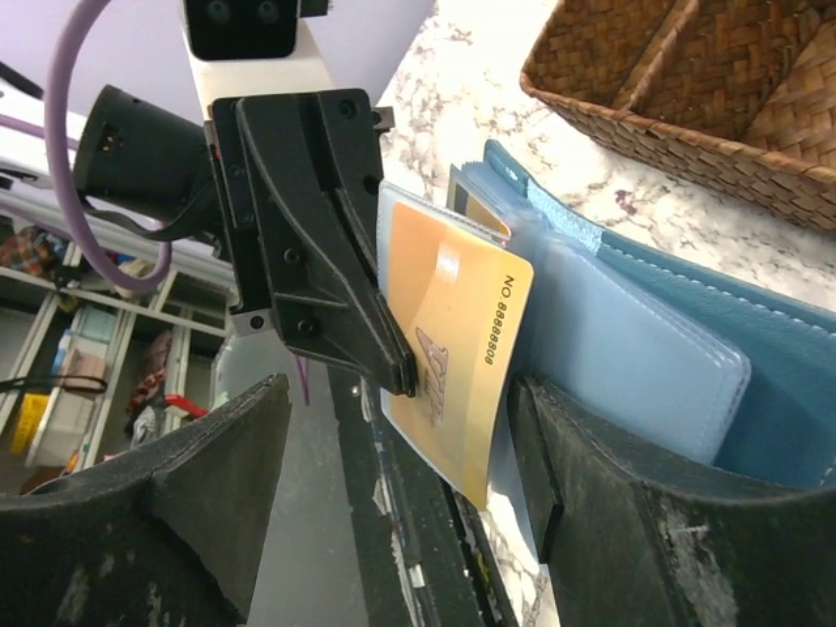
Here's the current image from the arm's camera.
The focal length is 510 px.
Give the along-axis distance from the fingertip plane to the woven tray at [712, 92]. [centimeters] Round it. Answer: 16 cm
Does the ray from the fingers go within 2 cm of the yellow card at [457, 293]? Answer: No
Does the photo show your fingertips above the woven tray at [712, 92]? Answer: No
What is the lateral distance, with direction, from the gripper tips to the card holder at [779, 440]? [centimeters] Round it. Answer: Right 8 cm
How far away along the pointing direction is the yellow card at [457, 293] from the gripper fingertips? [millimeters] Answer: 10 mm
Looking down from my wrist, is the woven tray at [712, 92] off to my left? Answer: No
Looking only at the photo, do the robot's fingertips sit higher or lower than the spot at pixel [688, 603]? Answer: Higher
